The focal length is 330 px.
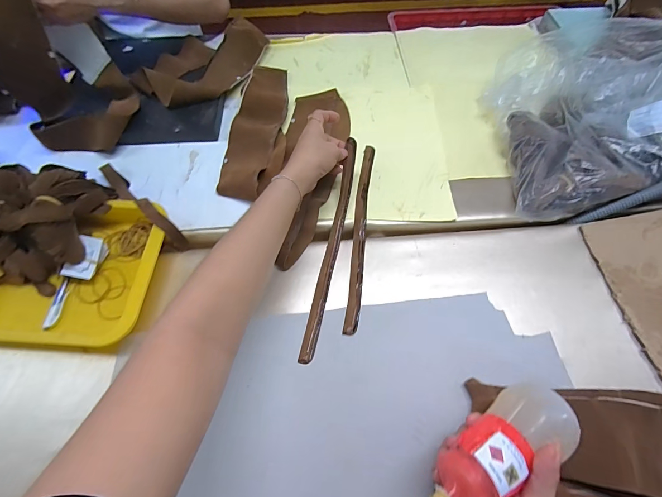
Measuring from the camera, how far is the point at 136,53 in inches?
26.75

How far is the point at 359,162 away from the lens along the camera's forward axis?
54.6 centimetres

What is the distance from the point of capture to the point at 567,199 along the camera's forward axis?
461 mm

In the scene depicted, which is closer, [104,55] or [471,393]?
[471,393]

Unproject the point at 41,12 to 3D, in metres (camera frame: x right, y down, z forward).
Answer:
(-0.390, -0.318, 0.442)

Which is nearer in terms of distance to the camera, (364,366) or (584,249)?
(364,366)

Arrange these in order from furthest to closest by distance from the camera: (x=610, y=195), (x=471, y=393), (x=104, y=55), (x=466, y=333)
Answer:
(x=104, y=55) > (x=610, y=195) > (x=466, y=333) > (x=471, y=393)

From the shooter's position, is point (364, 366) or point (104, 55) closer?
point (364, 366)

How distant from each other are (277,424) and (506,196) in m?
0.455

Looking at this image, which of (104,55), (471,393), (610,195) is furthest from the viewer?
(104,55)

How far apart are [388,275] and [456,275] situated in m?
0.094

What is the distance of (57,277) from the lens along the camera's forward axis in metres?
0.447

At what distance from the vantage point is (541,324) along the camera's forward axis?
416 millimetres

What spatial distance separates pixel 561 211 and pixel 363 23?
1961 mm

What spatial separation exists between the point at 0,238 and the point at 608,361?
0.763m

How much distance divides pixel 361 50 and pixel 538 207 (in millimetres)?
490

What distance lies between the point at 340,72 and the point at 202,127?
11.95 inches

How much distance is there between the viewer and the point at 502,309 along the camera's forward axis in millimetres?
425

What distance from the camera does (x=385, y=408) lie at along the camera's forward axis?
1.233ft

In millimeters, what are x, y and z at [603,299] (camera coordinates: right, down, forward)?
(355, 66, 429)

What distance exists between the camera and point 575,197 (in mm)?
460

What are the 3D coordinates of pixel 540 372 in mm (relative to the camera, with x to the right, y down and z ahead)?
(249, 147, 390)

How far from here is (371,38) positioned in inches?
28.57
